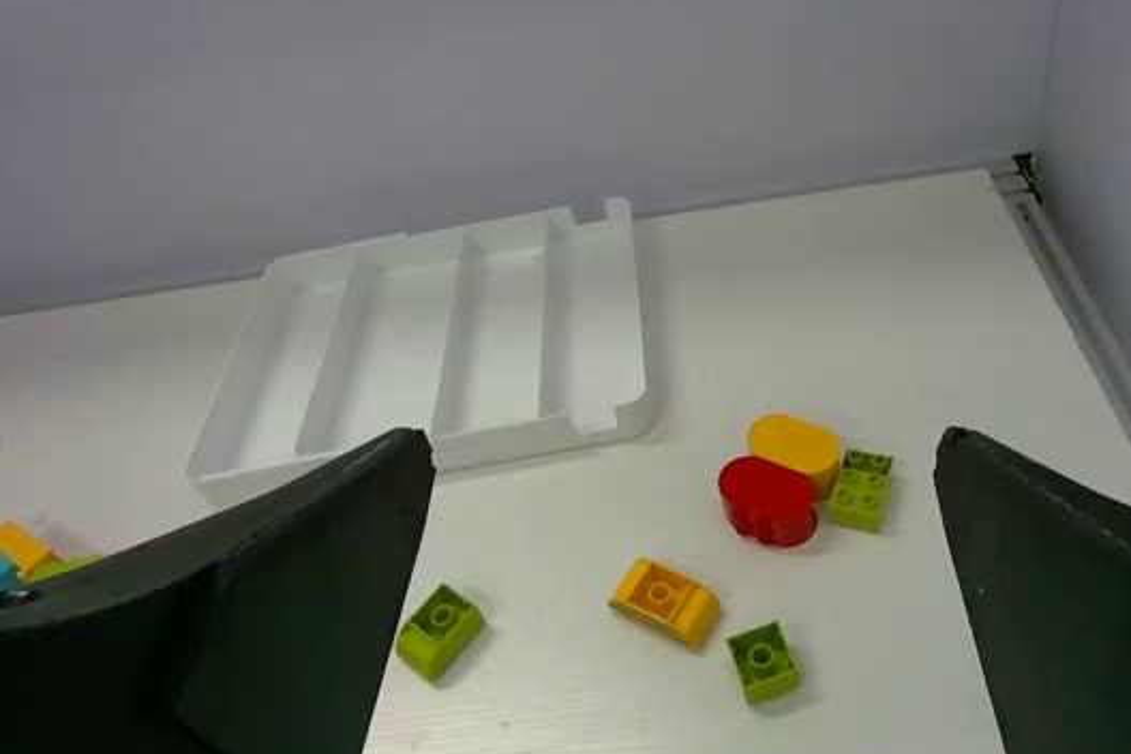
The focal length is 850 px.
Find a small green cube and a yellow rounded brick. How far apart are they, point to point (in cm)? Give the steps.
Small green cube: at (444, 626), depth ~ 50.5 cm
Yellow rounded brick: at (797, 444), depth ~ 54.6 cm
Gap across the image ~ 24.1 cm
Depth gap = 54.6 - 50.5 = 4.1 cm
Straight-line distance = sqrt(gap across the image**2 + depth gap**2) = sqrt(24.1**2 + 4.1**2) = 24.4 cm
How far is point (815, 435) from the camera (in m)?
0.549
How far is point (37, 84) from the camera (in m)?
0.731
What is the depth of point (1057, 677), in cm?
9.9
